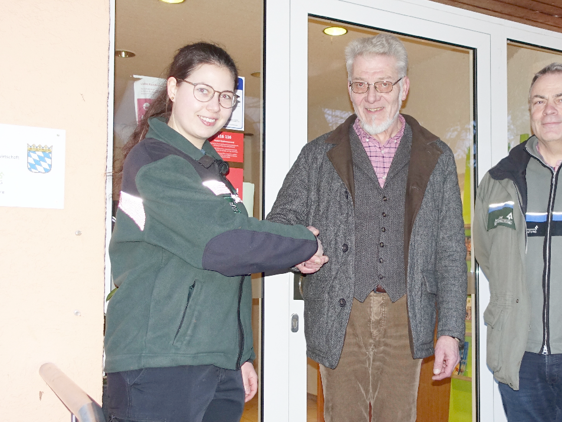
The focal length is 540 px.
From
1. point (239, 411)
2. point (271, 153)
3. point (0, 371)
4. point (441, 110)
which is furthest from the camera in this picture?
point (441, 110)

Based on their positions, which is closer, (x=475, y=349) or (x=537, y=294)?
(x=537, y=294)

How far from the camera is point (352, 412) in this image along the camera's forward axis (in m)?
1.93

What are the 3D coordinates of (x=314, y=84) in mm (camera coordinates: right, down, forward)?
(159, -595, 2533)

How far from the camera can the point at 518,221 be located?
6.96 feet

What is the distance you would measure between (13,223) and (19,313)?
31cm

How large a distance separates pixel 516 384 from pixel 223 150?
151cm

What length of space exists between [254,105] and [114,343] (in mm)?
1356

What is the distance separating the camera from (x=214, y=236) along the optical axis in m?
1.39

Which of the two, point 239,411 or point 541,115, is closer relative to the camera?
point 239,411

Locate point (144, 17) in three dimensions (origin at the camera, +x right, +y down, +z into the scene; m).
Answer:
(-0.56, -0.80, 2.26)

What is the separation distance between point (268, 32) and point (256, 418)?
1.71m

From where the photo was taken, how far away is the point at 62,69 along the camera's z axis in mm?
2013

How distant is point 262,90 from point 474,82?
1.30 meters

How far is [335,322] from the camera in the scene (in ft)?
6.24

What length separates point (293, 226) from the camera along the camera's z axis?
62.6 inches

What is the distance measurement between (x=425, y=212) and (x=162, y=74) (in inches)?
46.5

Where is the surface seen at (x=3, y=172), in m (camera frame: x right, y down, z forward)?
(-0.96, -0.13, 1.92)

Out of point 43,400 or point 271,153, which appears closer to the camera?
point 43,400

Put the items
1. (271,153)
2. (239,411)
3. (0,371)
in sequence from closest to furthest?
(239,411)
(0,371)
(271,153)

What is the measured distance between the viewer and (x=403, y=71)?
2085 mm

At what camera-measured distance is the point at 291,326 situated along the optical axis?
2424 millimetres

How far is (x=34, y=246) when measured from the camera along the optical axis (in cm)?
194
